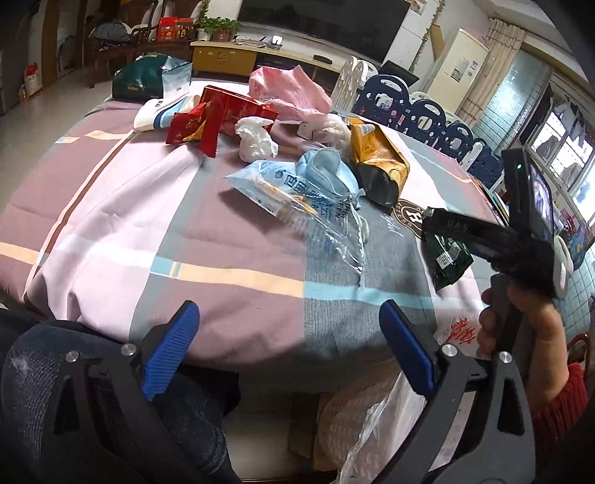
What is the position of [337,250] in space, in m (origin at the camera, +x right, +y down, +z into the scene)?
(0.047, 0.011, 0.218)

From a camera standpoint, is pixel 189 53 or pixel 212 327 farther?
pixel 189 53

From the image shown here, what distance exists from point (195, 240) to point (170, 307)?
0.202ft

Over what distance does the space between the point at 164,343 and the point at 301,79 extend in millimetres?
313

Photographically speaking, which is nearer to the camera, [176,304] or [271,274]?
[176,304]

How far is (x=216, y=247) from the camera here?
18.3 cm

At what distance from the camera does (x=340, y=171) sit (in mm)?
246

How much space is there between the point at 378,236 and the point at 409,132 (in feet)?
5.286

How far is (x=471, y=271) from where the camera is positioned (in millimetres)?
271

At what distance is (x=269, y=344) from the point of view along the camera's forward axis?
0.489 feet

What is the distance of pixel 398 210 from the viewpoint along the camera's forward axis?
299mm

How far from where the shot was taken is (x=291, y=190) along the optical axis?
0.217 metres

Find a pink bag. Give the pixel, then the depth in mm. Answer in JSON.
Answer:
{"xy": [290, 89], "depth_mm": 252}

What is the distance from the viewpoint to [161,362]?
0.065m

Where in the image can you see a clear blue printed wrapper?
(294, 201)

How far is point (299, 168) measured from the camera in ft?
0.786

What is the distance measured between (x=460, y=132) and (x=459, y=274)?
1842mm

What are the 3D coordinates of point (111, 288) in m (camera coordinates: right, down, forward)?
(-0.132, 0.037, 0.129)

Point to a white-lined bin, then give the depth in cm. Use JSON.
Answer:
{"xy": [375, 413], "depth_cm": 14.5}

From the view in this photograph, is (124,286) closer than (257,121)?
Yes
